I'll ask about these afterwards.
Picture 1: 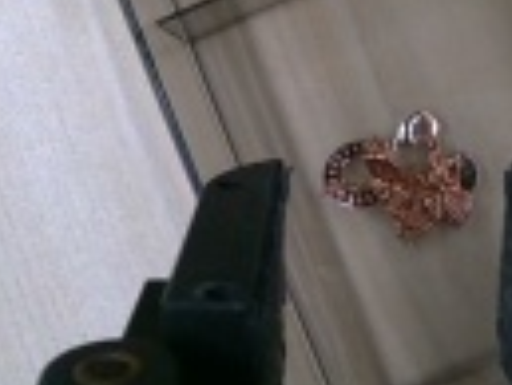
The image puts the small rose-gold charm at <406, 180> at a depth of 14.7 centimeters.
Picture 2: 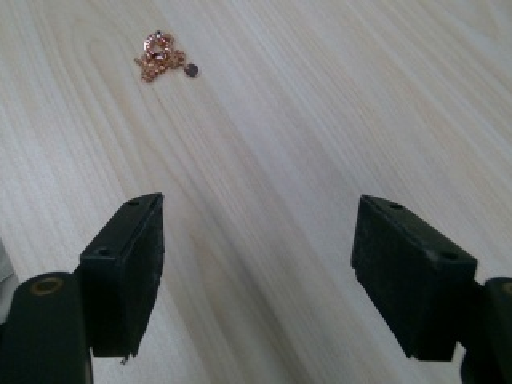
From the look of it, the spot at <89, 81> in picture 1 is 15.7 centimeters from the camera.
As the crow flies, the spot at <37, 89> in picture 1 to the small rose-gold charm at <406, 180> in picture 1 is 6.9 centimeters.
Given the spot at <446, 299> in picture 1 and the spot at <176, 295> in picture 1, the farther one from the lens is the spot at <446, 299> in picture 1.
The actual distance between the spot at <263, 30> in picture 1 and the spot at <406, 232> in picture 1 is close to 4.3 centimeters.
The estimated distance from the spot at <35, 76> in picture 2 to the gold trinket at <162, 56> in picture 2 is 5.7 centimeters.
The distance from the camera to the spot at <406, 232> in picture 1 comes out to 14.7 centimeters.
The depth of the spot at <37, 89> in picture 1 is 15.9 centimeters.
